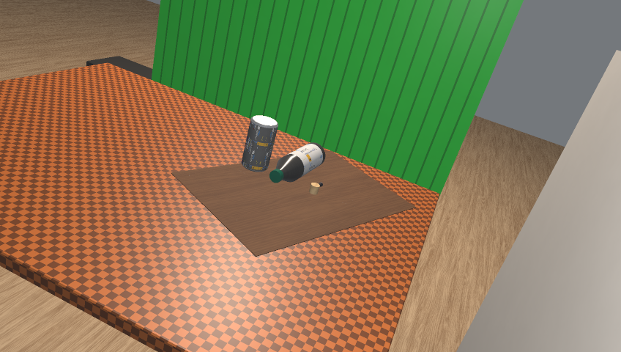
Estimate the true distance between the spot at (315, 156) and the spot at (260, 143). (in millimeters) 152
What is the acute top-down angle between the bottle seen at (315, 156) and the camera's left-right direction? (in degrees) 63
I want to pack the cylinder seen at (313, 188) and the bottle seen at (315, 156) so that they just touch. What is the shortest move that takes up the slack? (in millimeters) 32
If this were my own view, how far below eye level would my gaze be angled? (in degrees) 25
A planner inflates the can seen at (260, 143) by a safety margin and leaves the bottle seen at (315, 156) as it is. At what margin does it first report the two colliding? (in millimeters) 24
